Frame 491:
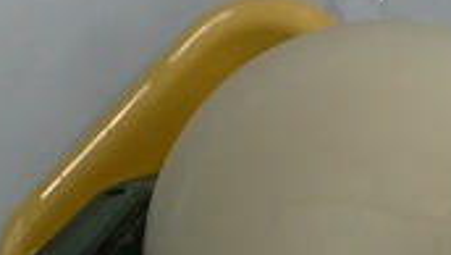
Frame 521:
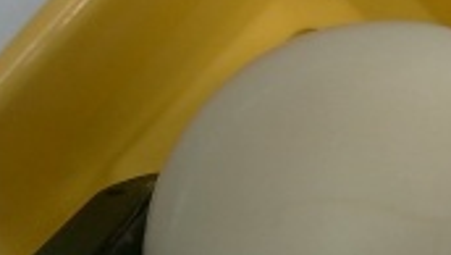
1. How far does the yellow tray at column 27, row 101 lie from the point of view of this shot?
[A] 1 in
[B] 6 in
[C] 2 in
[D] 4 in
[D] 4 in
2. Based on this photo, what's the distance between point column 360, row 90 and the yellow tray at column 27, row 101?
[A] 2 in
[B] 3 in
[A] 2 in
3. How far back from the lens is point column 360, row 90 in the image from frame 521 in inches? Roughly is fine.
3 in.
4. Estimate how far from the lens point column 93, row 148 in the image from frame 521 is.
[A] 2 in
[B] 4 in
[B] 4 in
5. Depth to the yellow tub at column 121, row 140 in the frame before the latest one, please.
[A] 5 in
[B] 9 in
[A] 5 in
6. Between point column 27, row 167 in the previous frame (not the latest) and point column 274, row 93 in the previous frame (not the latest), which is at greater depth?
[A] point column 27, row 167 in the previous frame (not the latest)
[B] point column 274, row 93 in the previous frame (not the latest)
[A] point column 27, row 167 in the previous frame (not the latest)
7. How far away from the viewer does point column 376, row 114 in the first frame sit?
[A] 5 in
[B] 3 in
[B] 3 in
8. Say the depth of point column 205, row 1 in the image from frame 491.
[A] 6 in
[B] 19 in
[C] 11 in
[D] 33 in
[A] 6 in
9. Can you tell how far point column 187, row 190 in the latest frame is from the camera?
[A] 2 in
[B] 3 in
[B] 3 in
